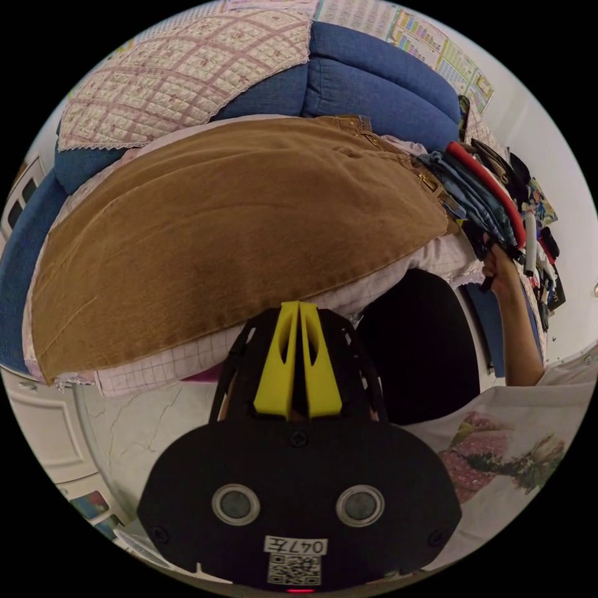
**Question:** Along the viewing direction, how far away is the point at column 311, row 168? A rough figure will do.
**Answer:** Roughly 35 cm.

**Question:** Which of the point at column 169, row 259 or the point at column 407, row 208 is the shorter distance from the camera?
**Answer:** The point at column 169, row 259 sits closer.

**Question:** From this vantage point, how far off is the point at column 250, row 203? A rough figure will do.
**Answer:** The depth is 31 cm.

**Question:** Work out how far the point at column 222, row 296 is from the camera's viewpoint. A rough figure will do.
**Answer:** It's about 25 cm away.

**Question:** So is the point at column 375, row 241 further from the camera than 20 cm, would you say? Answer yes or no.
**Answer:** yes

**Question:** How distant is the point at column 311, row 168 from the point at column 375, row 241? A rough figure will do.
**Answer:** My estimate is 24 cm.

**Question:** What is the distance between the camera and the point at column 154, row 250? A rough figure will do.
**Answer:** Close to 25 cm.

